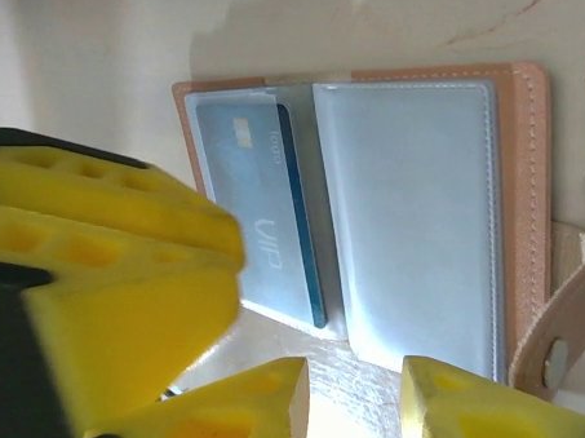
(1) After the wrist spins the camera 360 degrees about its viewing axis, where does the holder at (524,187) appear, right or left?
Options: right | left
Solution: right
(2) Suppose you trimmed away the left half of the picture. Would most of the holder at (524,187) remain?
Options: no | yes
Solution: yes
